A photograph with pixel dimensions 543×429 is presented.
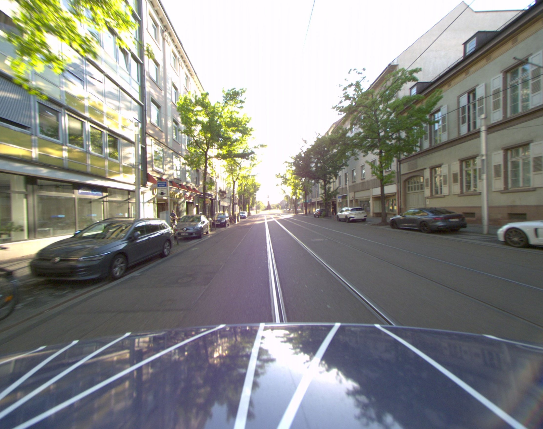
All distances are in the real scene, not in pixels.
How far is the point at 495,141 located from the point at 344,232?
10386mm

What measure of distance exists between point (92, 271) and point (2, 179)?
7.77 meters

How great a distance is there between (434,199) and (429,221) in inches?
312

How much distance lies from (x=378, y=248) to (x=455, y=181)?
1278 cm

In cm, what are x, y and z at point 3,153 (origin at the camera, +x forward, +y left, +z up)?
(725, 920, 210)

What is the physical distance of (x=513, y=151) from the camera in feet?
44.2

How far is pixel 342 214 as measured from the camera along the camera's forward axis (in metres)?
25.7

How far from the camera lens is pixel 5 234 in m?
7.70

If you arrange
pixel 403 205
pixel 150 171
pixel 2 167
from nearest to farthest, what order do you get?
1. pixel 2 167
2. pixel 150 171
3. pixel 403 205

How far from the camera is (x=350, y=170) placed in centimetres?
3680

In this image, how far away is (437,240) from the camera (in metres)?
11.4

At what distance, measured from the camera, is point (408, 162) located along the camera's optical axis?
22.3 meters

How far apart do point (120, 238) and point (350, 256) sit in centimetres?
756

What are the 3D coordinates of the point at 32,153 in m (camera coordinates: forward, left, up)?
(8.17, 9.20, 2.35)

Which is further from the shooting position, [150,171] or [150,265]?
[150,171]

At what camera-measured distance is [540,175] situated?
11893 millimetres

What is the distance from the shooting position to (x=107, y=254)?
17.0 ft

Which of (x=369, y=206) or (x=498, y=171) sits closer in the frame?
(x=498, y=171)

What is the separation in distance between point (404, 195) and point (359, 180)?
1048cm

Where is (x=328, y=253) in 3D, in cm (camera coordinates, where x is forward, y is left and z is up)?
(821, -203, -140)

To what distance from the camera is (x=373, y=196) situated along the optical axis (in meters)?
29.3

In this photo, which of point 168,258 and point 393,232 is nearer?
point 168,258

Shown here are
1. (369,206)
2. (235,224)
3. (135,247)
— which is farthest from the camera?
(369,206)
